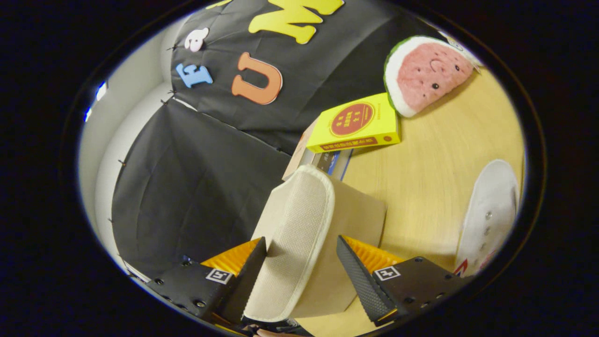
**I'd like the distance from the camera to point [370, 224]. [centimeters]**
19.4 centimeters

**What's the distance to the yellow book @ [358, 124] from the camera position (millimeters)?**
333 millimeters

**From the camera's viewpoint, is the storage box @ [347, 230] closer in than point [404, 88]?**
Yes

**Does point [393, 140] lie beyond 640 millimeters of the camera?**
No

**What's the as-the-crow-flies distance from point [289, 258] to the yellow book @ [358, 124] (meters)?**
0.342 meters

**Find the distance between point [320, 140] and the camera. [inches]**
16.0 inches

